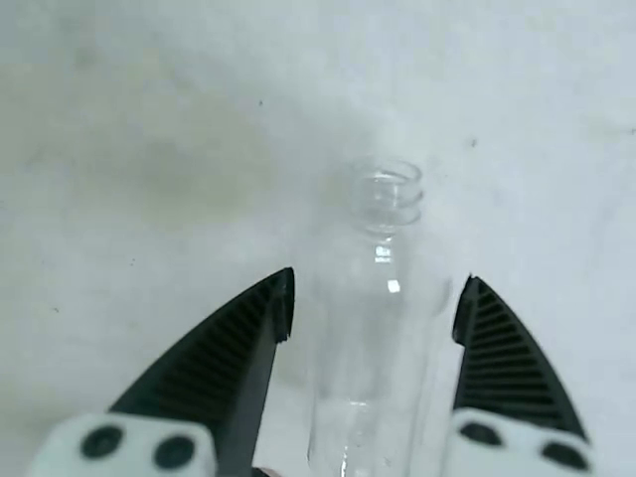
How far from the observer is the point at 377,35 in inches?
4.71

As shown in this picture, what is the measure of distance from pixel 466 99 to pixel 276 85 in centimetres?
5.3

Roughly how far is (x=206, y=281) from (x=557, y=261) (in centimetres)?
12.1

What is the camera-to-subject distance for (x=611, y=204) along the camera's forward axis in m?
0.14

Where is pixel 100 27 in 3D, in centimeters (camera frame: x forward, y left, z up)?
(12.3, 6.2, 5.8)

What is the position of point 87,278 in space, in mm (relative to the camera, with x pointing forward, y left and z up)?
(165, 87, -15)

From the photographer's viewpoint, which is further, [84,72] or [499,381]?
[84,72]

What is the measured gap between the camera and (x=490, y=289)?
12.5 centimetres

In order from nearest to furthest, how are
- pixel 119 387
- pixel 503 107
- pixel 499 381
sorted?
pixel 499 381, pixel 503 107, pixel 119 387

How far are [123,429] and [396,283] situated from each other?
102 mm

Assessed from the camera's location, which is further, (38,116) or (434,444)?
(434,444)

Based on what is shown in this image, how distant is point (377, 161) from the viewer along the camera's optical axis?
136 mm

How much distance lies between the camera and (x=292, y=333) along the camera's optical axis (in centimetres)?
17.1

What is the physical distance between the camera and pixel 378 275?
0.16 m

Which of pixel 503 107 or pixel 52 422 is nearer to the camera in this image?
pixel 503 107

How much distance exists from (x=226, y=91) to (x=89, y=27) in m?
0.04

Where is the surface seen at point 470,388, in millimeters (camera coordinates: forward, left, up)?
(90, -29, -30)

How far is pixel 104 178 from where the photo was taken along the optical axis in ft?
0.47

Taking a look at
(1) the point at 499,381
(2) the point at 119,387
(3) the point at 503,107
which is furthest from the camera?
(2) the point at 119,387

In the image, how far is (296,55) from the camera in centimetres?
12.3

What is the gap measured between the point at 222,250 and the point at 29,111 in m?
0.07

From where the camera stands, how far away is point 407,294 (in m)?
0.16

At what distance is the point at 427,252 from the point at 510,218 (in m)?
0.03
